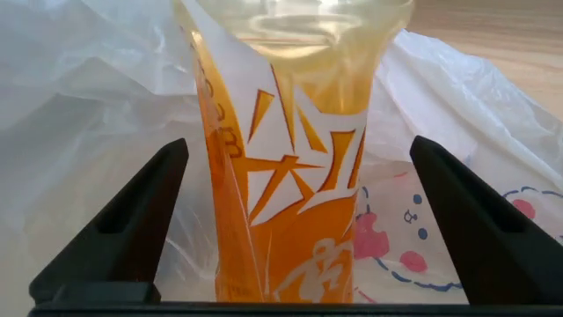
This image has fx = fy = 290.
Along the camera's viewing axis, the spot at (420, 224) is 18.5 cm out.
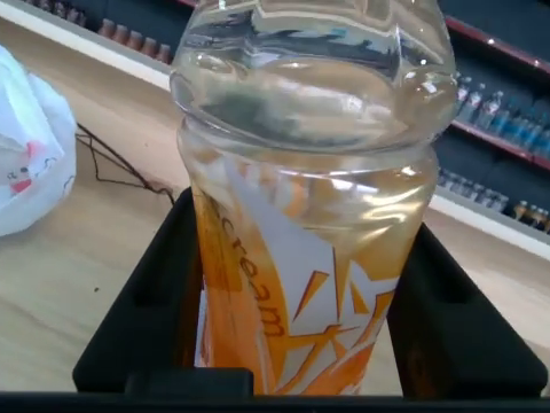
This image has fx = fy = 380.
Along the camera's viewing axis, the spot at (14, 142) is 41.1 cm out.
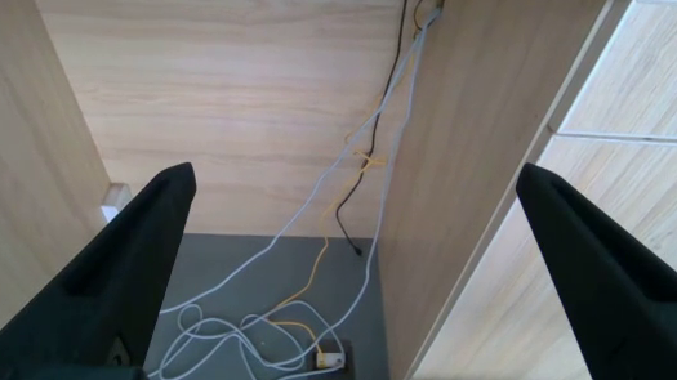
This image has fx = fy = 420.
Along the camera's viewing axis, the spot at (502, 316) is 64.2 cm out.
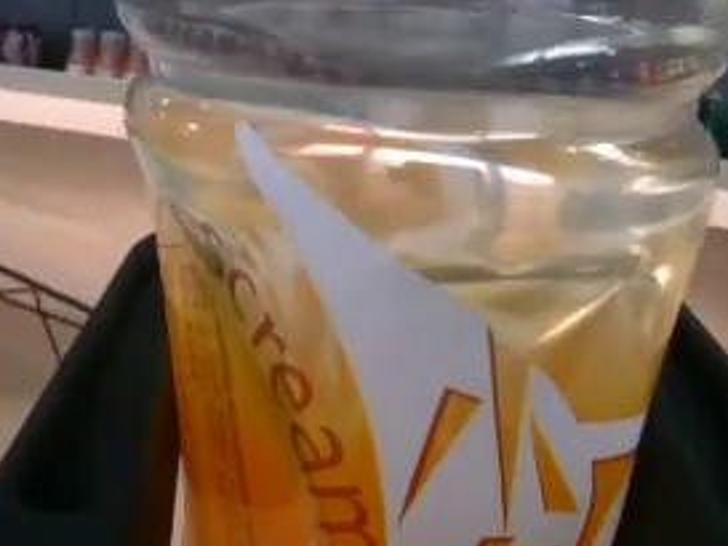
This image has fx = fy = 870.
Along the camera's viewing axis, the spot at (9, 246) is 62.5 cm out.
